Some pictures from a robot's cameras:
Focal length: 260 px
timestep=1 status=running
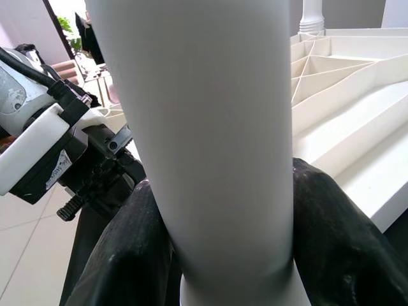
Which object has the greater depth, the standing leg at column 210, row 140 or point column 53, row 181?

point column 53, row 181

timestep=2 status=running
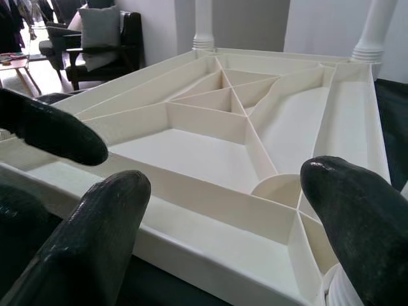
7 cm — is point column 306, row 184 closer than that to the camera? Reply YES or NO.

NO

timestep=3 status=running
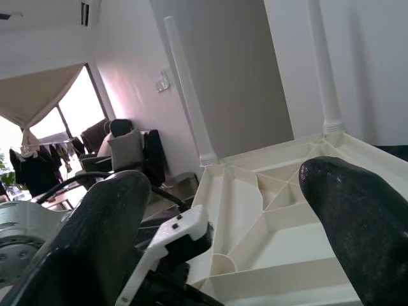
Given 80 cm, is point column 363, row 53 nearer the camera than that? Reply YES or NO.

YES

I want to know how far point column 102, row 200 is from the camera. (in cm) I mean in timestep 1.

18.9 cm

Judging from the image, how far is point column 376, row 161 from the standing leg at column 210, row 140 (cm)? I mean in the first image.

21.2 cm

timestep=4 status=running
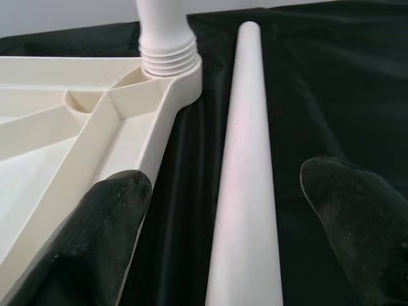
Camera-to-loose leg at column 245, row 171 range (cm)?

16.7 cm

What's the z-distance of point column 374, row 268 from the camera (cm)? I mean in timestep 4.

6.3 cm

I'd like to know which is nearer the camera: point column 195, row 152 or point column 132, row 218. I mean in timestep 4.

point column 132, row 218

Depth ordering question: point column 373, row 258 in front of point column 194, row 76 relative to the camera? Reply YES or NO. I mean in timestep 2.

YES

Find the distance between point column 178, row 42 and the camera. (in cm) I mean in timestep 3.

68.1 cm

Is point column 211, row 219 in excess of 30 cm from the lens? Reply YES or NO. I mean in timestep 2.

NO

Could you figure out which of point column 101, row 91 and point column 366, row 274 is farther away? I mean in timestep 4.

point column 101, row 91

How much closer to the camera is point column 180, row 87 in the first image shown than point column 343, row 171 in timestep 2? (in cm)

2.9 cm

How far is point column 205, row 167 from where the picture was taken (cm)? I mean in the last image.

20.4 cm

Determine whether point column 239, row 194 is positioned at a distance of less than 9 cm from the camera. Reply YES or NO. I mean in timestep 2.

NO

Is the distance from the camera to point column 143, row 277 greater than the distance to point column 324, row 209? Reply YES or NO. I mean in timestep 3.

YES

